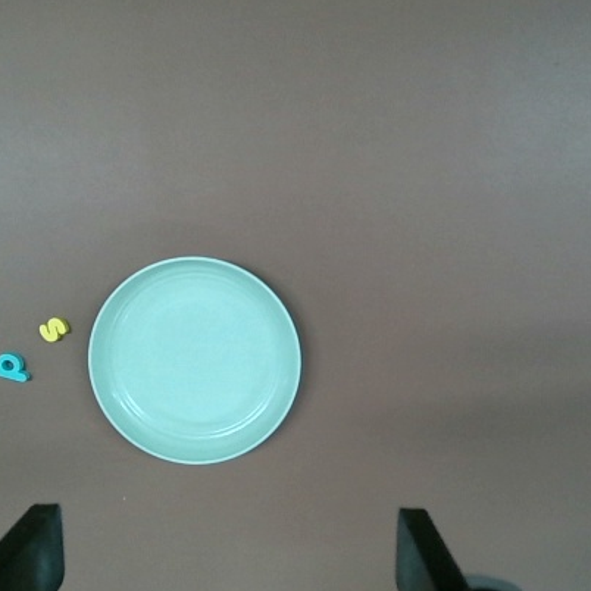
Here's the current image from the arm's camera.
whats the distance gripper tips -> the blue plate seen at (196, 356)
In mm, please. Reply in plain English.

The gap is 394 mm.

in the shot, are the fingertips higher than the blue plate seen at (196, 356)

No.

